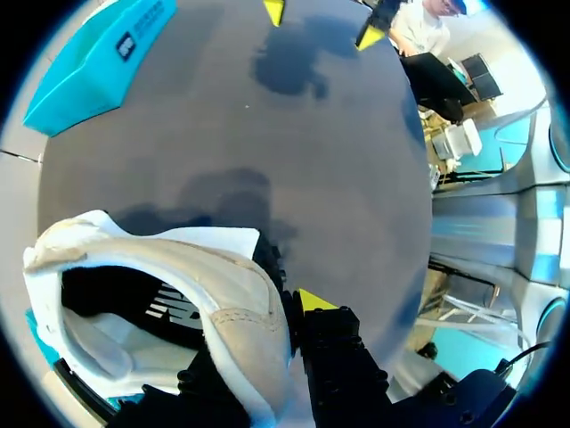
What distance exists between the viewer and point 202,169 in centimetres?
23.7

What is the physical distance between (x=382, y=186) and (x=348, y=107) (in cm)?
15.5

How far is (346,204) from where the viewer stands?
28.1cm

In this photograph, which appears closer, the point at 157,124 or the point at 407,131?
the point at 157,124

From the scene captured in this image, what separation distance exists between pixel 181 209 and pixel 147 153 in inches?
4.24

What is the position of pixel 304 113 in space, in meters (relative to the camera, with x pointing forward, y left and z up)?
(0.264, -0.032, 0.165)

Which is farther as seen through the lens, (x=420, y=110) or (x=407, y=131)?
(x=420, y=110)

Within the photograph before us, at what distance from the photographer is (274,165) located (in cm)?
25.7

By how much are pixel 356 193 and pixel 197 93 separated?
1.003 feet

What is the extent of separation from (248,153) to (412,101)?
433mm

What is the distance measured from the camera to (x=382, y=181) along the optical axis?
296 mm

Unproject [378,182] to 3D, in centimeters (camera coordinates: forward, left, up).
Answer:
(29.4, -16.6, 6.2)

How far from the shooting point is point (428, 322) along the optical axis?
3.810ft

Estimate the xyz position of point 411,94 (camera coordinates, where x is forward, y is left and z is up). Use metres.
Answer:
(0.321, -0.326, 0.316)

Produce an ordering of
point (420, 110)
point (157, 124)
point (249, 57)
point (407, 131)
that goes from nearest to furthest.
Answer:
point (157, 124) < point (249, 57) < point (407, 131) < point (420, 110)

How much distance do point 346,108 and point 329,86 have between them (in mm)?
53

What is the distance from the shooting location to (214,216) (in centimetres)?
24.2

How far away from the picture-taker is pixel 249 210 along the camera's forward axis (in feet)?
0.826

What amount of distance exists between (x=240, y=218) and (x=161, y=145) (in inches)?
6.53

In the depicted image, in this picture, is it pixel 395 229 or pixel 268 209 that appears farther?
pixel 395 229

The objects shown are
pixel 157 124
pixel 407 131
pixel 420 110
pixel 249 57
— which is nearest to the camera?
pixel 157 124

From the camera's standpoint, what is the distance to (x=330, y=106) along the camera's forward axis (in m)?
0.274

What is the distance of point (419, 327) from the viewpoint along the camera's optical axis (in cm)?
136.4
